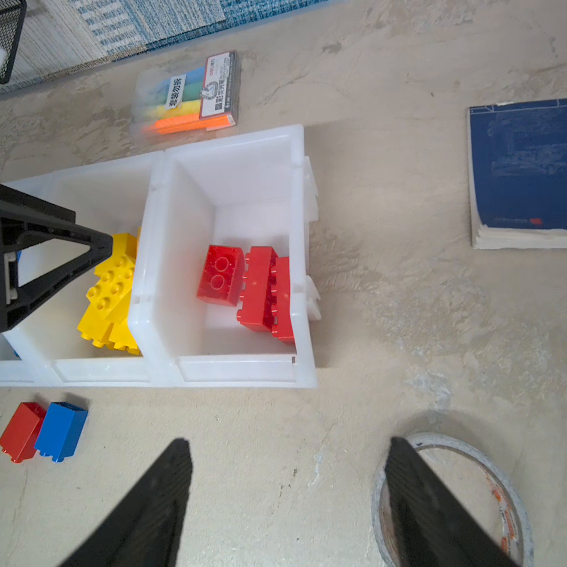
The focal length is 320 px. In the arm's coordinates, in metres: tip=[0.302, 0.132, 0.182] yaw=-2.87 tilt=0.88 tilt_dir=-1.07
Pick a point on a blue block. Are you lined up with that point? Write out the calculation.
Blue block: at (65, 418)
Spot straight below the gripper: (344, 432)
Offset right in the image ≈ -0.252 m
Offset up in the image ≈ 0.011 m
Image right, in the arm's axes = (cos(yaw), sin(yaw)) = (cos(-2.87), sin(-2.87)) = (-0.963, -0.268)
Image up, in the arm's axes = (-sin(yaw), cos(yaw)) = (0.268, -0.963)
Move = offset right * image right + offset up * image up = -0.252 * (-0.963, -0.268) + 0.011 * (0.268, -0.963) = (0.246, 0.057) m
Target = tip + move = (0.302, 0.132) + (0.246, 0.057) = (0.548, 0.189) m
Length of the move = sqrt(0.246^2 + 0.057^2) = 0.253 m
Lined up (within 0.02 m)? 0.253 >= 0.02, so no
